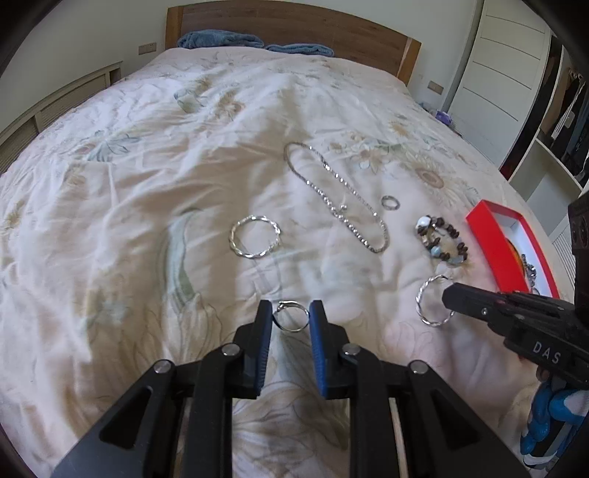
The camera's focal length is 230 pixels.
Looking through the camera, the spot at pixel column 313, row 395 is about 10.3 cm away.
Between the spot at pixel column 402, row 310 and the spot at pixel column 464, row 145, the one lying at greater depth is the spot at pixel column 464, row 145.
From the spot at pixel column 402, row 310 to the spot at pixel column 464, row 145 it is 76.6 cm.
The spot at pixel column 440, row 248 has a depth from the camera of 19.4 cm.
